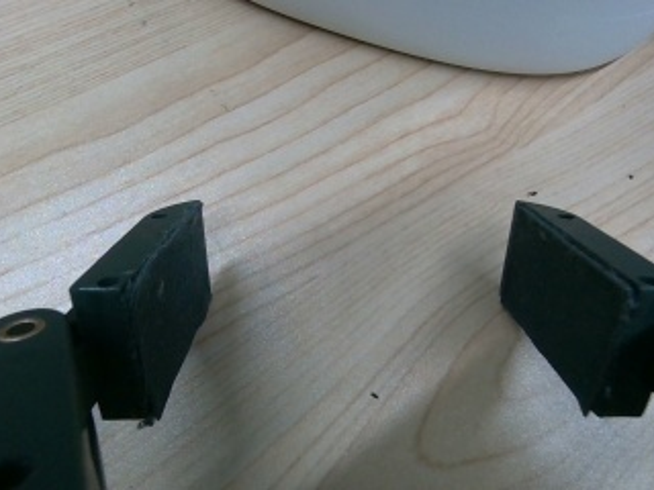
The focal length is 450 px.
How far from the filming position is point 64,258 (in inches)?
4.24

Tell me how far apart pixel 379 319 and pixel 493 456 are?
0.119 feet

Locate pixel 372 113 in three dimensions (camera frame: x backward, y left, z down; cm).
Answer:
(-12.8, -1.3, -3.8)

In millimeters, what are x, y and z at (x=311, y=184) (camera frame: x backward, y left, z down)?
(-118, 4, -16)

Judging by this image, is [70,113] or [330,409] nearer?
[330,409]

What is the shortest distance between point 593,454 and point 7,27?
0.20 m

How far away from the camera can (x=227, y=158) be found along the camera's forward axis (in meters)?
0.12

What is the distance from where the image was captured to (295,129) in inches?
4.94

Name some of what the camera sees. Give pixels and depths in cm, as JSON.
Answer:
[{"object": "pale grey plastic pedal bin", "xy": [477, 31], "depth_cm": 12.3}]

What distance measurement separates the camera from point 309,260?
0.11 meters

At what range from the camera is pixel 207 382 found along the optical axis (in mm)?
96

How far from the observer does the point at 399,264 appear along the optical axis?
0.356 feet

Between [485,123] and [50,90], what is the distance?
0.13 m

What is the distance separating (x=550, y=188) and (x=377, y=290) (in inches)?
2.22

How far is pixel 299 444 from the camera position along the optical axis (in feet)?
0.30

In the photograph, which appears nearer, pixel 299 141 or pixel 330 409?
pixel 330 409

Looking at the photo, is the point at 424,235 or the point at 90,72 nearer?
the point at 424,235

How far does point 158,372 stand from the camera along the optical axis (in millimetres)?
73
